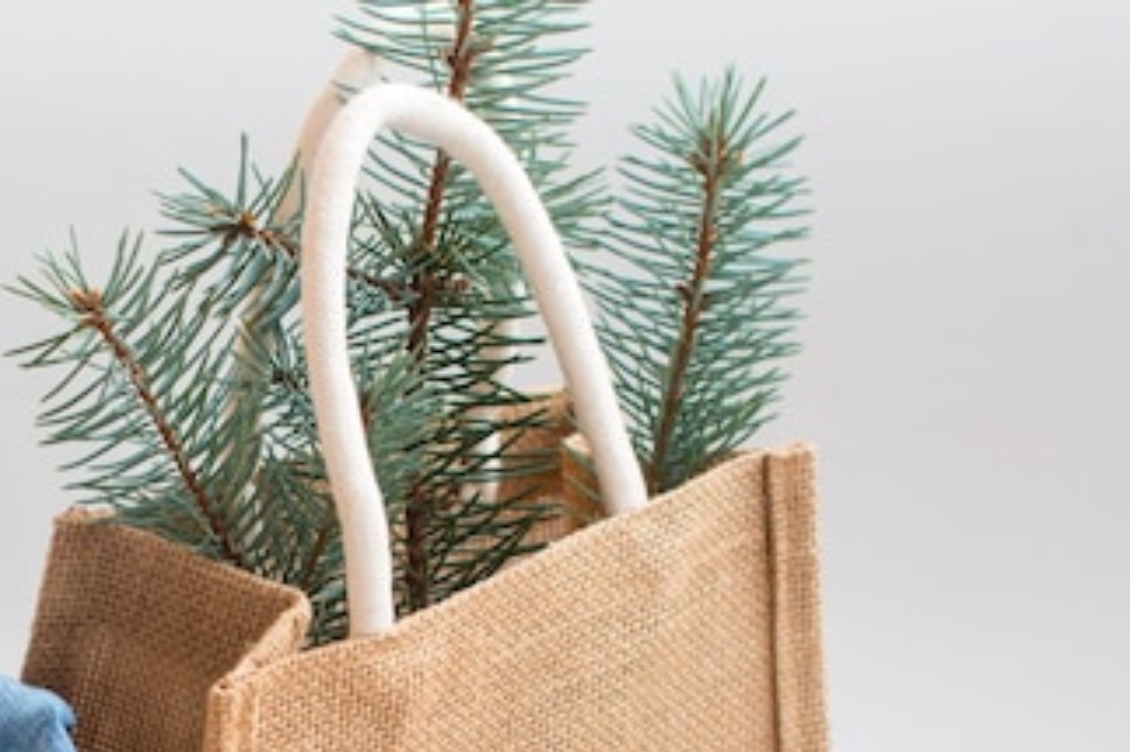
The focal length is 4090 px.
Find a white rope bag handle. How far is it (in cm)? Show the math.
Pixel: (330, 316)
Endpoints: (386, 624), (407, 85)
Span in the image = sqrt((407 - 386)^2 + (624 - 85)^2) = 539 px
Real span: about 13.1 cm
Distance = focal length * real span / span in the image = 4090 * 13.1 / 539 = 99.4 cm
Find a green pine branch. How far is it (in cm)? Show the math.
Pixel: (701, 274)
Endpoints: (683, 480), (729, 71)
Span in the image = sqrt((729 - 683)^2 + (480 - 71)^2) = 412 px
Real span: about 11.2 cm
Distance = focal length * real span / span in the image = 4090 * 11.2 / 412 = 111.2 cm
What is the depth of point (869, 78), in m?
1.442
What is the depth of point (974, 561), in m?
1.458
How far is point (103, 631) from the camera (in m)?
1.064
